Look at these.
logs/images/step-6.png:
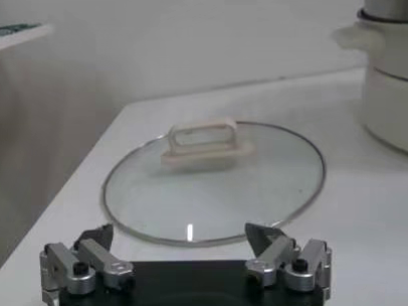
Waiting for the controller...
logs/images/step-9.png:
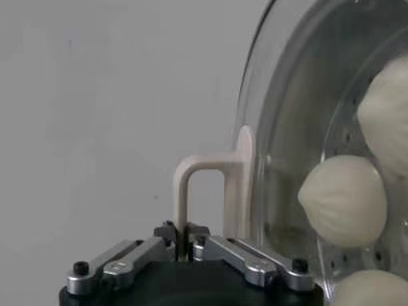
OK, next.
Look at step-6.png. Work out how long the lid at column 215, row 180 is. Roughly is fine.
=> Taking its longest dimension, the lid at column 215, row 180 measures about 27 cm.
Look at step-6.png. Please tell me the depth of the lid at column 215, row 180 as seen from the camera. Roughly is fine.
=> Along the camera's viewing axis, the lid at column 215, row 180 is 41 cm out.
